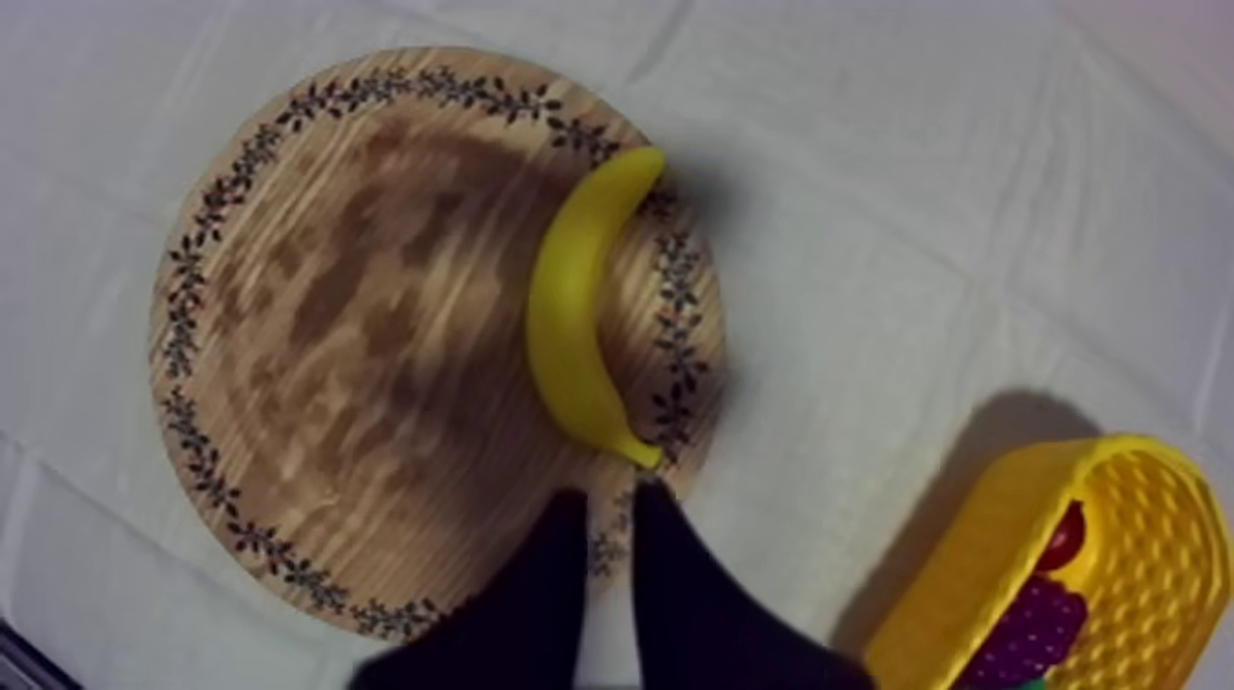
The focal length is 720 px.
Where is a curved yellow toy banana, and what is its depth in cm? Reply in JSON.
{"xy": [579, 312], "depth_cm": 31.5}
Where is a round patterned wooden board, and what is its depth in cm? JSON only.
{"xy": [333, 331], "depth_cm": 33.8}
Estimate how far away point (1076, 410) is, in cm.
37.3
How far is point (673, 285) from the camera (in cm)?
34.1
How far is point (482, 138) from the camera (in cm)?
34.1
